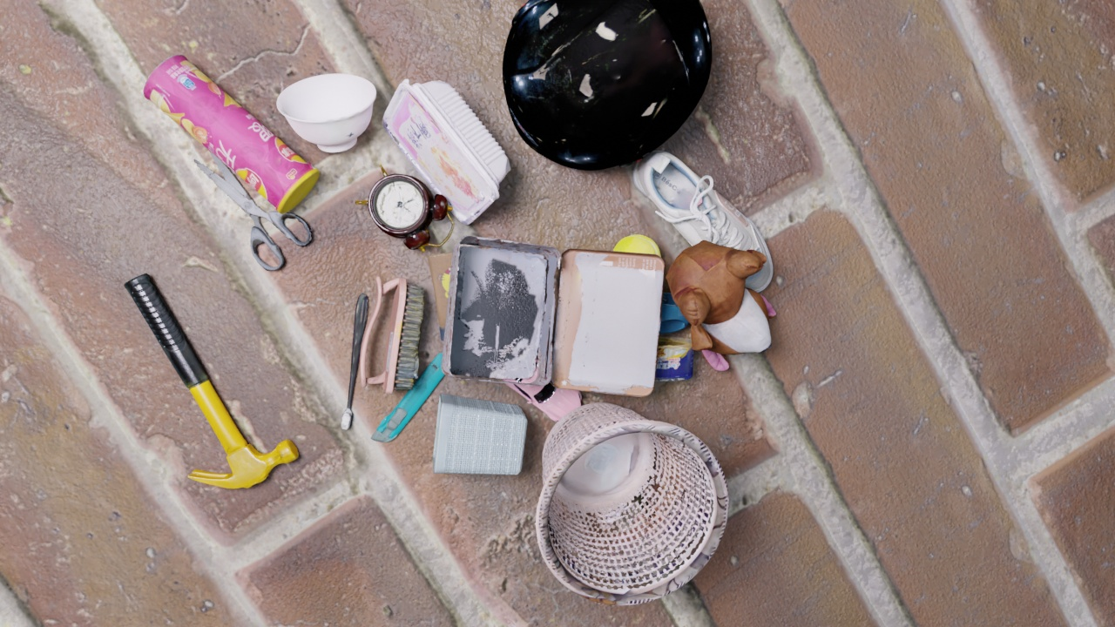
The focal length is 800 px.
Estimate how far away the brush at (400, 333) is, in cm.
102.0
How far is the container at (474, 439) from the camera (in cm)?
103.1
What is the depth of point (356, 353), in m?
1.034
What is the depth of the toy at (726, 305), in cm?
100.4
